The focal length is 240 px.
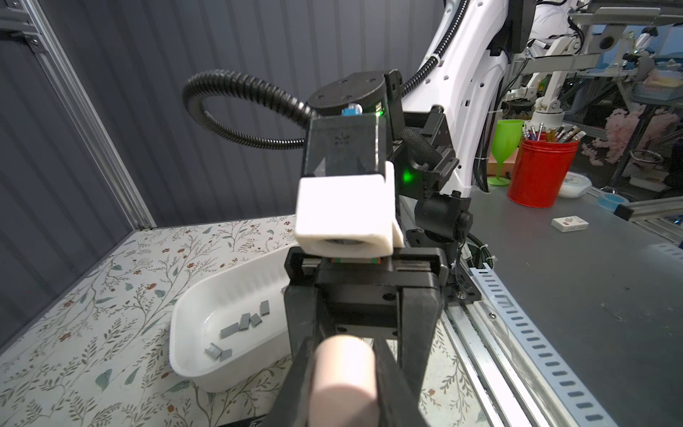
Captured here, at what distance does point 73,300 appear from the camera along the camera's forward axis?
467 mm

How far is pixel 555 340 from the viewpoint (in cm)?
33.7

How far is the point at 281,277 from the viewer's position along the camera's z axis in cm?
46.1

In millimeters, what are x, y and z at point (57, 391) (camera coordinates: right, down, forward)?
(-392, 229, 329)

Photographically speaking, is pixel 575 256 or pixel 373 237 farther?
pixel 575 256

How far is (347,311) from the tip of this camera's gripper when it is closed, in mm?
81

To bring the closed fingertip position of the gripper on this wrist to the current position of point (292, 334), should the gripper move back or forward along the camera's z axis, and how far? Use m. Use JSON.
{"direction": "forward", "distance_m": 0.037}

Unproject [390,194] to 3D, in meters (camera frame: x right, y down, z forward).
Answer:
(0.018, -0.006, 0.089)

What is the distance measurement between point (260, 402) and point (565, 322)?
17.45 inches

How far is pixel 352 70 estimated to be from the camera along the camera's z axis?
0.580m

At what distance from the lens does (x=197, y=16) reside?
0.511m

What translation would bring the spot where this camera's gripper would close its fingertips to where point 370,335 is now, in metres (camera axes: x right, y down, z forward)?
(0.021, 0.032, 0.080)

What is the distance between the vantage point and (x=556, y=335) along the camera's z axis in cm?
34.2

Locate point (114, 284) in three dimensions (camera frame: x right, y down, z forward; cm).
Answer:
(-47.4, 13.7, 49.7)

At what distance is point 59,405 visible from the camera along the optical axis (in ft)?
1.036

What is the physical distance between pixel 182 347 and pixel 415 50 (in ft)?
2.294

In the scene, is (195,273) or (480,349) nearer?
(480,349)

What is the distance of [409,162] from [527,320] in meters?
0.326

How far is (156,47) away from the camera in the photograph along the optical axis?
53.2 cm

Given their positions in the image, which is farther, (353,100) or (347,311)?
(347,311)

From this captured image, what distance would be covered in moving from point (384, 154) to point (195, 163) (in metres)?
0.725

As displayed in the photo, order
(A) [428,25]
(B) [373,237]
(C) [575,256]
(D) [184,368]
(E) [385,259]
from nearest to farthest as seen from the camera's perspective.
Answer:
1. (B) [373,237]
2. (E) [385,259]
3. (D) [184,368]
4. (C) [575,256]
5. (A) [428,25]

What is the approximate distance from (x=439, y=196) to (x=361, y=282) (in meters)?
0.295

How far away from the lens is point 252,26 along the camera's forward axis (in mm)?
525

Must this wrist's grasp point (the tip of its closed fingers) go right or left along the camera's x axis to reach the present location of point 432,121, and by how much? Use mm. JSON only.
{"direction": "right", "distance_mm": 91}

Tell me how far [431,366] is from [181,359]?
0.320 m

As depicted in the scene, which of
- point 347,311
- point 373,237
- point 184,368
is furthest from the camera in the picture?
point 184,368
